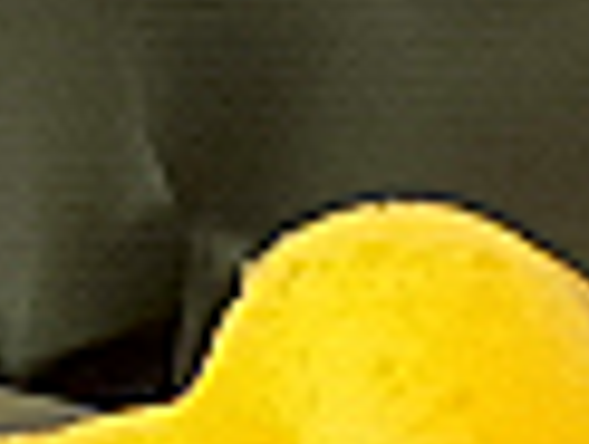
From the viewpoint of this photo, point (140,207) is 39 centimeters away.
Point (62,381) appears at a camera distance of 44 centimeters.
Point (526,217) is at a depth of 28 centimeters.
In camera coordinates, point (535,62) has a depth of 26 centimeters.
